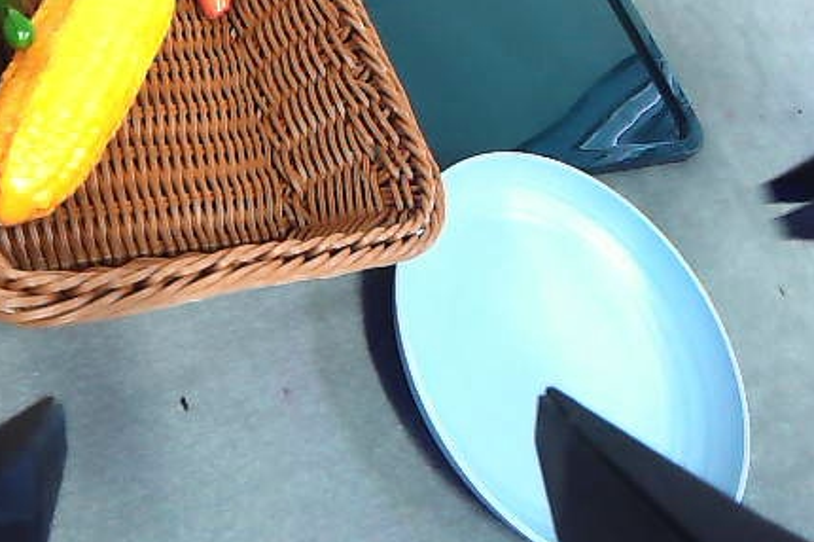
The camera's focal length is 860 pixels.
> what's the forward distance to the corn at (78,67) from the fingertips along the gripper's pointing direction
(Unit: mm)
196 mm
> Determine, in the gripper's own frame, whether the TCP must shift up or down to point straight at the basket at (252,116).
Down
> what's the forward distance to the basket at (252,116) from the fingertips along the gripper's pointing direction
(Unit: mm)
278 mm
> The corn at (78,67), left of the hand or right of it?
Left
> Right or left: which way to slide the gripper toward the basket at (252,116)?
Left
